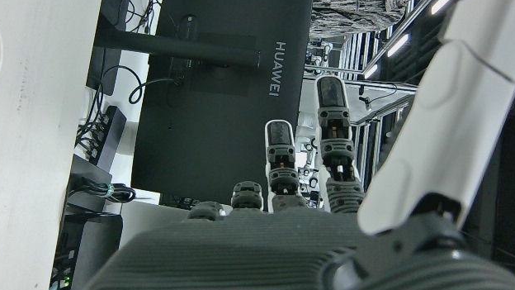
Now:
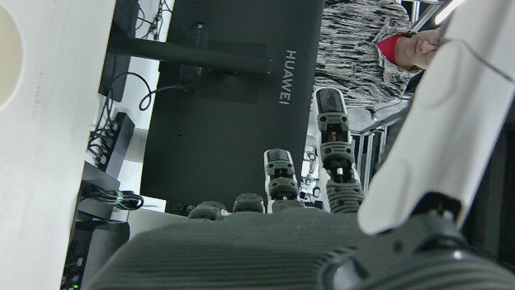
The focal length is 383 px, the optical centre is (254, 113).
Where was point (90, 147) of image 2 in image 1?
[80, 141]
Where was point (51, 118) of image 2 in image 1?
[38, 112]
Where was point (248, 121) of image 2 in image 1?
[238, 113]
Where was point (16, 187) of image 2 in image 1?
[3, 181]
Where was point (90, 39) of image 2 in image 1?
[76, 32]
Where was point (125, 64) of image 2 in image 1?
[115, 58]
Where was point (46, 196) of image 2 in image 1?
[34, 189]
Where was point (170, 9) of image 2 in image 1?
[159, 2]
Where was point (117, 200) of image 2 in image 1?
[108, 193]
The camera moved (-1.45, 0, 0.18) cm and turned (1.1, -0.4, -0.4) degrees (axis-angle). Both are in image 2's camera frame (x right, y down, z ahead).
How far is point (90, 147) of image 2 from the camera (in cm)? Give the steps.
Match in image 1: (80, 141)
Lens distortion: small
Without the rotation = (80, 141) rotated by (-1.1, 0.4, 0.4) degrees = (83, 147)
Disparity in x = 83 - 90 = -7 px, too small to triangulate
Depth by eye ~ 75.2 cm
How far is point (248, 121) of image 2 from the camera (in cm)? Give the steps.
Match in image 1: (238, 113)
Lens distortion: small
Without the rotation = (238, 113) rotated by (-1.1, 0.4, 0.4) degrees = (241, 120)
Disparity in x = 241 - 248 = -7 px, too small to triangulate
Depth by eye ~ 72.6 cm
